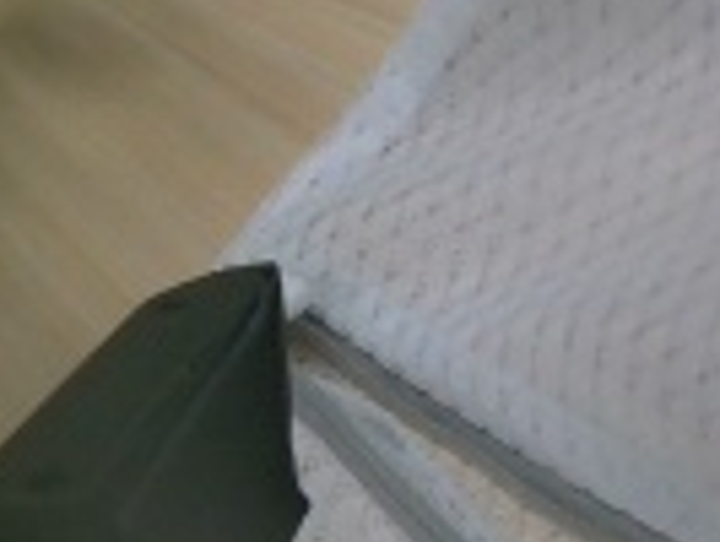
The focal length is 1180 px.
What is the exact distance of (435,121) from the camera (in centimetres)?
22.4

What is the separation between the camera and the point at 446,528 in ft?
0.591

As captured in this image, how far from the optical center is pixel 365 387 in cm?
20.2

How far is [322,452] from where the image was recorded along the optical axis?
0.199 meters

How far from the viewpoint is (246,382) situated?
0.091m

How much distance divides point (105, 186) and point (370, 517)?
0.360ft

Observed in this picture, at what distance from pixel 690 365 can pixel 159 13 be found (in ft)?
0.555

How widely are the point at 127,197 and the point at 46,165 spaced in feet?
0.097

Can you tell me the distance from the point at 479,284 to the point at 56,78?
13.9 cm

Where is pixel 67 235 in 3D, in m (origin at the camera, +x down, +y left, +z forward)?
(-0.007, 0.060, 0.262)

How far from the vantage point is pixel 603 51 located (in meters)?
0.205

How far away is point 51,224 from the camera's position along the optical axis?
26.7cm

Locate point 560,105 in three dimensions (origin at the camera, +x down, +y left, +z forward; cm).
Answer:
(-3.0, -3.6, 21.0)

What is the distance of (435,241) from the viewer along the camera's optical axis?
209 millimetres

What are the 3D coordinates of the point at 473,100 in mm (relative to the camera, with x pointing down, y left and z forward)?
(-32, -22, 221)

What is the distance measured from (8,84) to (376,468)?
6.29 inches

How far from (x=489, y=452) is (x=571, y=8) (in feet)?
0.265

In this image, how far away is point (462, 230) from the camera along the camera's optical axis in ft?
0.677
